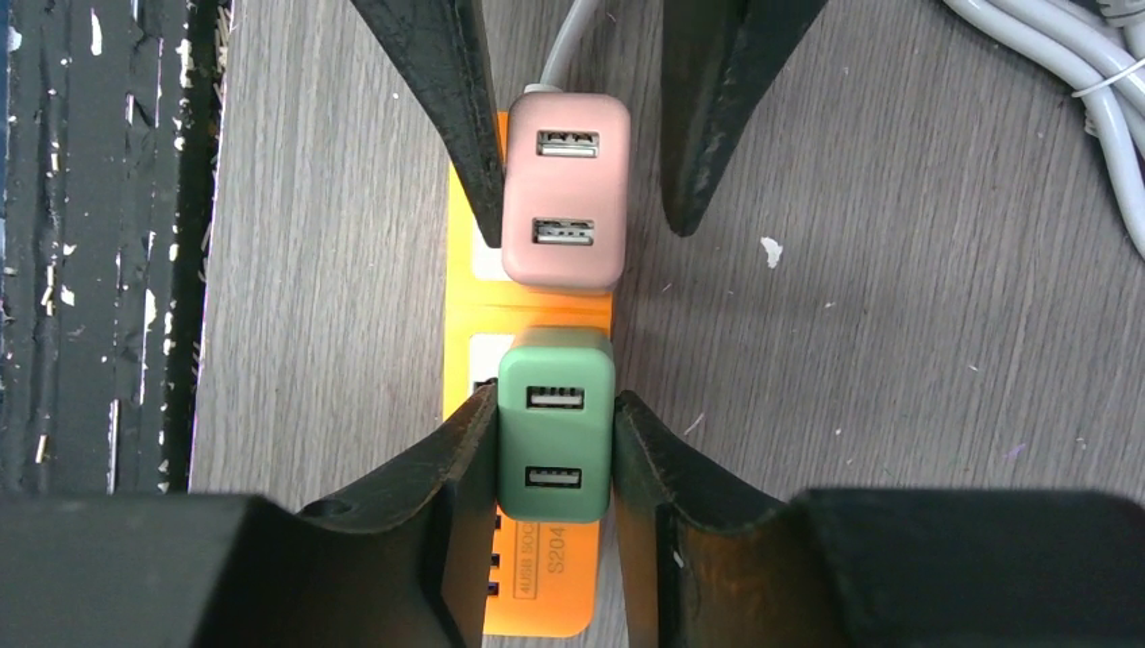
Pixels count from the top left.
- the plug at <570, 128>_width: 1 inch
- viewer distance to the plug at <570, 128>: 5 inches
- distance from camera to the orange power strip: 7 inches
